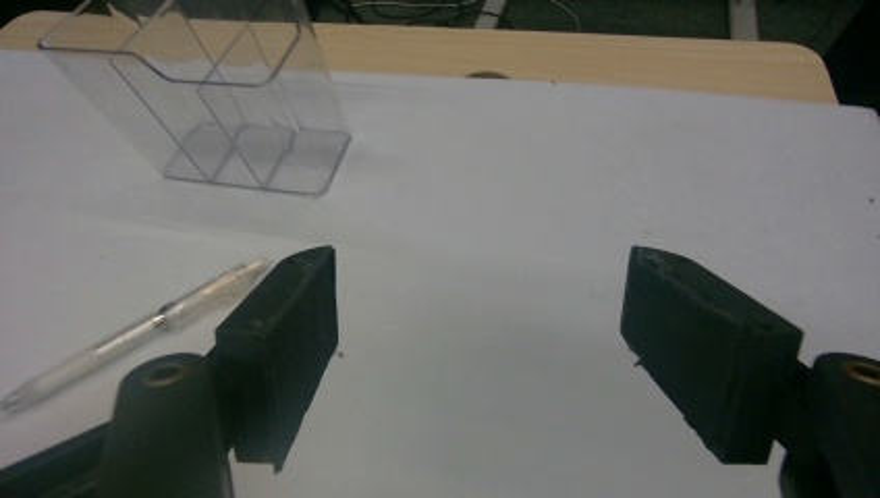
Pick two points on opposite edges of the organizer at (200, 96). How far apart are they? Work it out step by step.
Physical size ~ 13.8 cm
Edge pixels: (88, 97), (335, 97)
Size in the image = 335 - 88 = 247 px
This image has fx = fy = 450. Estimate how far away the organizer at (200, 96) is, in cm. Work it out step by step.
Distance = focal length * physical size / size in the image = 450 * 13.8 / 247 = 25.1 cm
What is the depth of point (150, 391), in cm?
6.1
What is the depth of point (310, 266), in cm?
8.6
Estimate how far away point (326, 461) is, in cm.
20.3
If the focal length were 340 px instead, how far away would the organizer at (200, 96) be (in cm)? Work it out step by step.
Distance = focal length * physical size / size in the image = 340 * 13.8 / 247 = 19.0 cm
